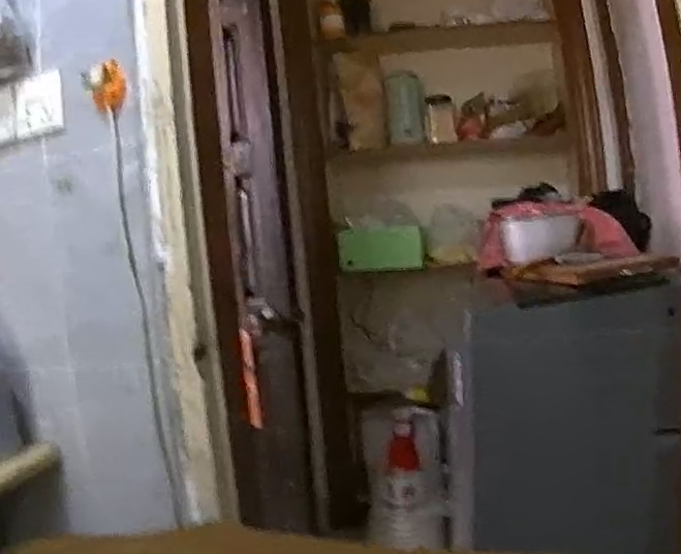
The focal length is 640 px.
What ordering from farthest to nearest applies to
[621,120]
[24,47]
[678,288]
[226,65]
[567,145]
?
[567,145] > [621,120] > [226,65] > [678,288] > [24,47]

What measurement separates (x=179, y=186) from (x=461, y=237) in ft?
4.440

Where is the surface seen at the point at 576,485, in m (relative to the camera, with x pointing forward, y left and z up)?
(1.082, -0.446, -0.372)

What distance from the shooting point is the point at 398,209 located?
2.087m

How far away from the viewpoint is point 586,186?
6.059 feet

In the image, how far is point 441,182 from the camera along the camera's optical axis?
6.764 feet

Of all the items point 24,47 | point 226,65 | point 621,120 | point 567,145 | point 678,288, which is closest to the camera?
point 24,47

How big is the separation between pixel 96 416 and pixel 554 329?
76.5 cm

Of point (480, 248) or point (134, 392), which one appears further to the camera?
point (480, 248)

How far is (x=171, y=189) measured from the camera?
0.809 m

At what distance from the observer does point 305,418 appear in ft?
5.194

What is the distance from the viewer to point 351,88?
2.024 metres

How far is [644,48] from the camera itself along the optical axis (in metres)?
1.386

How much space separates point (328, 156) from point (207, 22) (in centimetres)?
114.5

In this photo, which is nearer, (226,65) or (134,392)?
(134,392)

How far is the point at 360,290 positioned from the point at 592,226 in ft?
2.880

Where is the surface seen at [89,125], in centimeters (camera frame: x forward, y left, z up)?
(81.2, 33.8, 21.8)

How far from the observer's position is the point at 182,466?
833 mm

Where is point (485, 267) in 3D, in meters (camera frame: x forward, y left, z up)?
(1.760, -0.405, 0.034)

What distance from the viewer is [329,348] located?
196.8 cm

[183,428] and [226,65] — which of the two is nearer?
[183,428]

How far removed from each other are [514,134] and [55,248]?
4.999ft

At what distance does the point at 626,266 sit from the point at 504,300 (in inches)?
10.83
